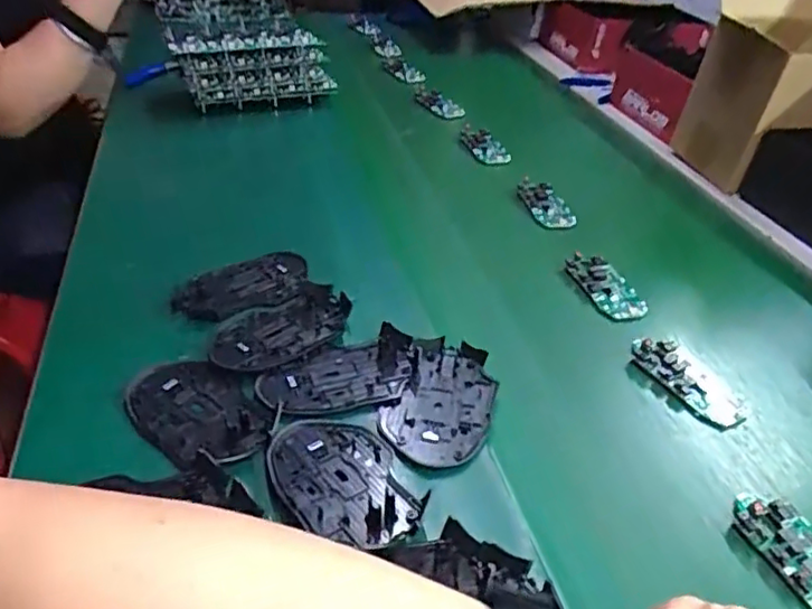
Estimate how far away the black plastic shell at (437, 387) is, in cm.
46.3
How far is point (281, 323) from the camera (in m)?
0.506
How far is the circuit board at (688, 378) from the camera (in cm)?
51.0
